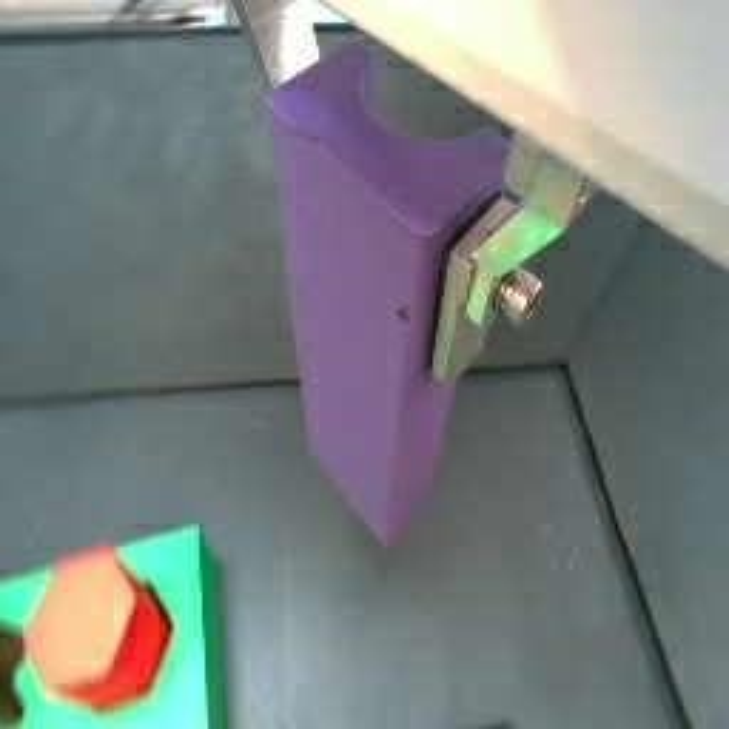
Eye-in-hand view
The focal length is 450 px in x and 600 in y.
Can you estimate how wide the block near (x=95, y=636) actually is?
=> That'd be about 64 mm.
